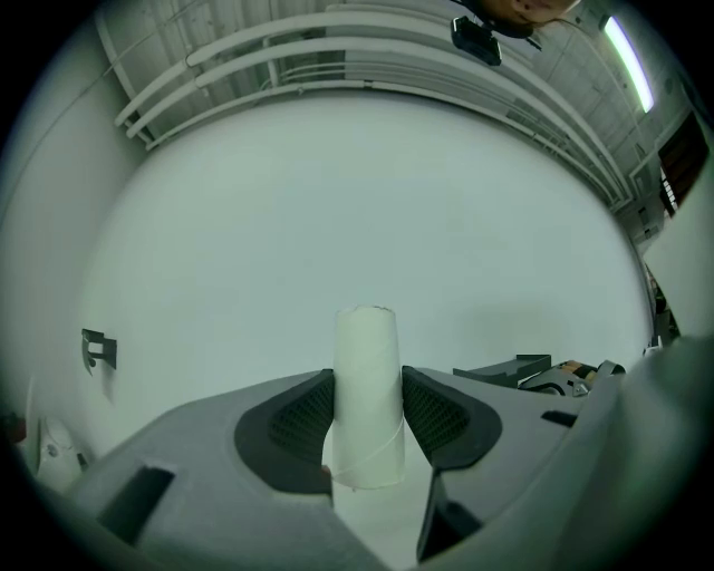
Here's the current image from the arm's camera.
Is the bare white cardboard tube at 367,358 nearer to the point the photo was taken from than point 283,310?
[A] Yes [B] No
[A]
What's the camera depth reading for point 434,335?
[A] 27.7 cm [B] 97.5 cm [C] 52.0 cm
[A]
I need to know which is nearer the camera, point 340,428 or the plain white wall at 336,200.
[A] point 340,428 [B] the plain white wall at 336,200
[A]
